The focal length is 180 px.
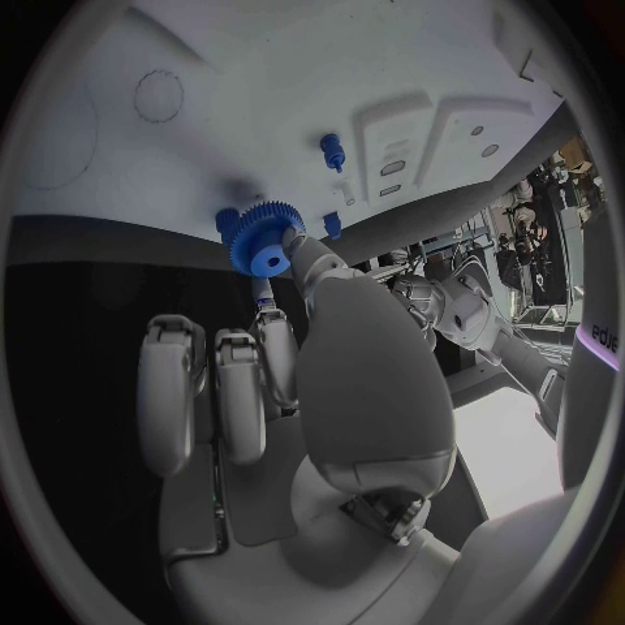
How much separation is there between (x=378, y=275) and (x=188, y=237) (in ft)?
4.801

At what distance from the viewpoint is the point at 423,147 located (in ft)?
0.347

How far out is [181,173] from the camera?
0.079m

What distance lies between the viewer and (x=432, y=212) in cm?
28.0

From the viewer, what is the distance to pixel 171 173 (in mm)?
75

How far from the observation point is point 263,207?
0.106m

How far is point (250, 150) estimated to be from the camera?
0.290 feet

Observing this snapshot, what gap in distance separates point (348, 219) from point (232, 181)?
0.555 feet

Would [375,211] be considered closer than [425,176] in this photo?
No

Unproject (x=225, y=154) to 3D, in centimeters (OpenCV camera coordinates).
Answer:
(-5.0, -7.7, 8.3)

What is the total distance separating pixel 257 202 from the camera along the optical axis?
0.140 m

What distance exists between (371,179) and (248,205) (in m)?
0.115

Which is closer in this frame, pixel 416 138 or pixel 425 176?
pixel 416 138

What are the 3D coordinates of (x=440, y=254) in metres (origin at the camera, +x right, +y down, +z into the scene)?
(1.105, -0.387, 1.177)

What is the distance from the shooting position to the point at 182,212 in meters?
0.110

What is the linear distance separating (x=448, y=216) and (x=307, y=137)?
0.410m

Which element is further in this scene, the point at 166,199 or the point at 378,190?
the point at 378,190
